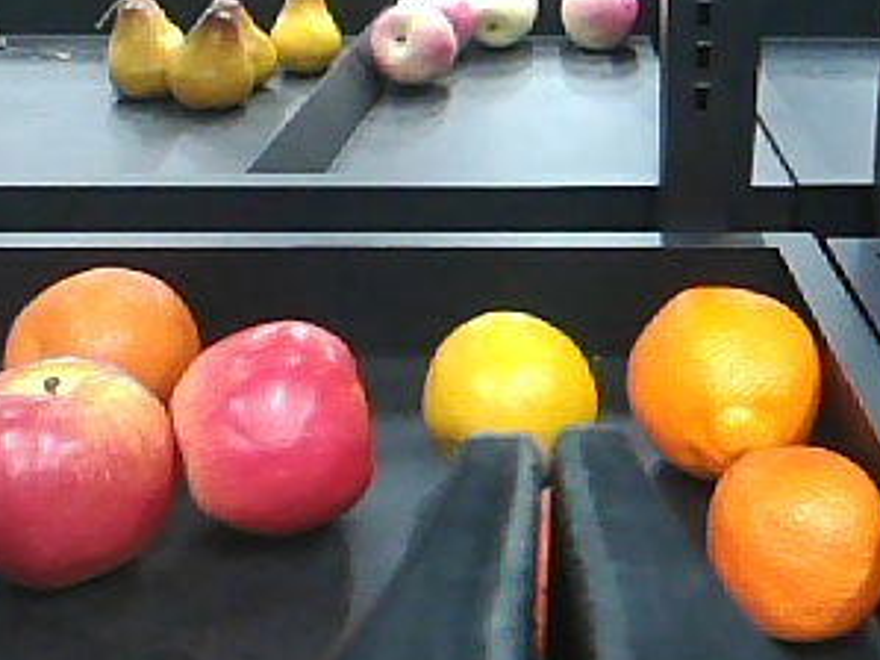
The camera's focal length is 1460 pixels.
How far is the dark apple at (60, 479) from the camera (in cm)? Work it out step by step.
Actual size ≈ 9.2 cm
Edge pixels: (23, 367), (93, 577)
Size in the image = √((93 - 23)² + (577 - 367)²) = 221 px
Distance = focal length · actual size / size in the image = 1460 · 9.2 / 221 = 60.8 cm
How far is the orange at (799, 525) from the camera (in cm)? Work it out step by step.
Actual size ≈ 7.4 cm
Edge pixels: (799, 446), (799, 640)
Size in the image = 640 - 446 = 194 px
Distance = focal length · actual size / size in the image = 1460 · 7.4 / 194 = 55.7 cm
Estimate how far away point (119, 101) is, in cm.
133.2
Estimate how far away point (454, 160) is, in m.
1.188
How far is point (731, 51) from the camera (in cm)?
82.1
